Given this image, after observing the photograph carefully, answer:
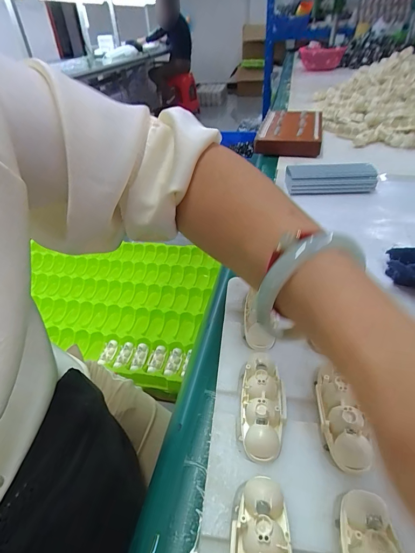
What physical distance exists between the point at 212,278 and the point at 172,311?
14.9cm

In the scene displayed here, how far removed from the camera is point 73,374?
30.8 centimetres

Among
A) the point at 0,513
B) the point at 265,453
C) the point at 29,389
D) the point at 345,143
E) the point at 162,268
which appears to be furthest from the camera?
the point at 162,268

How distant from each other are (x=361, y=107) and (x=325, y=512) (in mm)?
757

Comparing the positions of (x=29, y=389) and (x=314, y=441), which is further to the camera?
(x=29, y=389)

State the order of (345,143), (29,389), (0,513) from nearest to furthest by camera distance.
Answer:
1. (0,513)
2. (29,389)
3. (345,143)

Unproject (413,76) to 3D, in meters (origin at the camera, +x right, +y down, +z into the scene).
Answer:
(0.480, -0.466, 0.753)

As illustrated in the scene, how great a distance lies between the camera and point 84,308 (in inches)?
27.18

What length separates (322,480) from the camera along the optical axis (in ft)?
0.534

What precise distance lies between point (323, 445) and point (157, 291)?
58.5 centimetres

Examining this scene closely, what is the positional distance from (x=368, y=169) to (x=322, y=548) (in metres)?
0.439

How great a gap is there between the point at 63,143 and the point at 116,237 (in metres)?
0.084

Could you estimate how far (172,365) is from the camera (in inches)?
22.24

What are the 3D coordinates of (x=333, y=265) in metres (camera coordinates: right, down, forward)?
(0.052, -0.004, 0.132)

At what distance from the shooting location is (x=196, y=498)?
0.175 metres

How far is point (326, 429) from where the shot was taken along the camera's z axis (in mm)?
175

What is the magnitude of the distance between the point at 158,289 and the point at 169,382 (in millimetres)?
250

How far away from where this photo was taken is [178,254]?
85.1 cm

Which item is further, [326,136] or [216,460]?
[326,136]

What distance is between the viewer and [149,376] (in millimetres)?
538

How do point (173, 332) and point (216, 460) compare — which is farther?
point (173, 332)

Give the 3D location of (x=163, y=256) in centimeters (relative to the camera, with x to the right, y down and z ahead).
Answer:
(-11.6, -5.4, 85.4)

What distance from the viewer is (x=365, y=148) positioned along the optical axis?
2.016 ft
